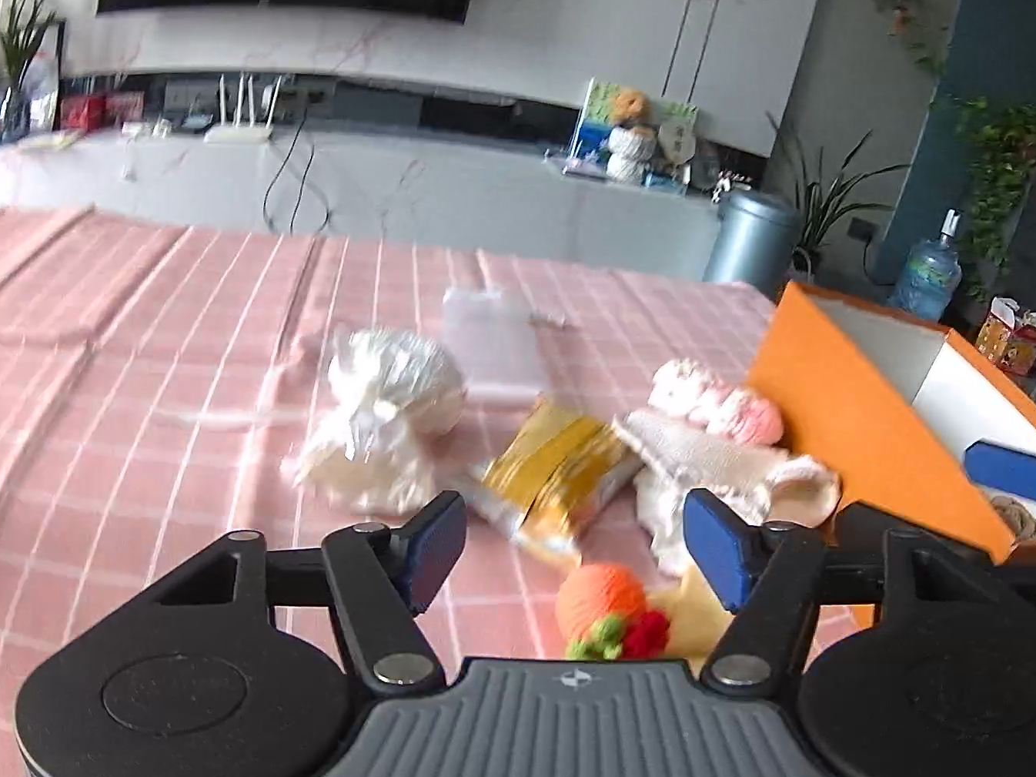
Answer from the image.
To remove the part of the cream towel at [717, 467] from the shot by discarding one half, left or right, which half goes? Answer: right
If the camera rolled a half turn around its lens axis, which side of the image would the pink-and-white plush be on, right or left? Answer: left
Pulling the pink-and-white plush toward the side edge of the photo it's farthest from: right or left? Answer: left
